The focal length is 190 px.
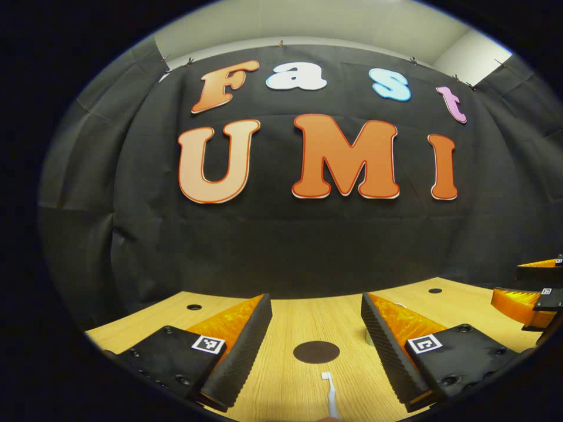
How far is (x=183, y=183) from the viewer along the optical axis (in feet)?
2.068

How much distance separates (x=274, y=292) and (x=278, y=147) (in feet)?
1.870

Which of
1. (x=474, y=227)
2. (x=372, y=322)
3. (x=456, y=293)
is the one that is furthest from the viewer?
(x=474, y=227)

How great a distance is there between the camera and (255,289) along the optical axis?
1.988ft

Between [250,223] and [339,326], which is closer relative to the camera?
[339,326]

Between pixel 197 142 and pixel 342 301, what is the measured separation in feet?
2.722

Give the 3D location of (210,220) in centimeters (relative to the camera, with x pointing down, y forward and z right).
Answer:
(3.7, 62.3, -25.2)

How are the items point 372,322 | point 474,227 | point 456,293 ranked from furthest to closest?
1. point 474,227
2. point 456,293
3. point 372,322

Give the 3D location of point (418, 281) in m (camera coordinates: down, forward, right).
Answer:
(0.333, 0.548, 0.540)

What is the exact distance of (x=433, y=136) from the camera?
0.542 m

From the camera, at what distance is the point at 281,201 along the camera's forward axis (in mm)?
601

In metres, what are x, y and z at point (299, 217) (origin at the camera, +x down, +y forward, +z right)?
(0.023, 0.595, 0.057)

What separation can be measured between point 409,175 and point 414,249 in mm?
327

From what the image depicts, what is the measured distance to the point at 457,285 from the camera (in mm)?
389

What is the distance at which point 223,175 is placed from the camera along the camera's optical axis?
618mm

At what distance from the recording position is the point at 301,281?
592 mm

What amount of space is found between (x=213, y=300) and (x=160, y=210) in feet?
1.417

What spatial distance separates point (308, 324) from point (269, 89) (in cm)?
93.1

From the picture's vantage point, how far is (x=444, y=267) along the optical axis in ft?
1.748

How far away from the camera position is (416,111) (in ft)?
1.798

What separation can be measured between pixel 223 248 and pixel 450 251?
928 millimetres

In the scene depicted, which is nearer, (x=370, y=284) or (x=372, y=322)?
(x=372, y=322)

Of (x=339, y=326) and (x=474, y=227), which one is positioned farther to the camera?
(x=474, y=227)
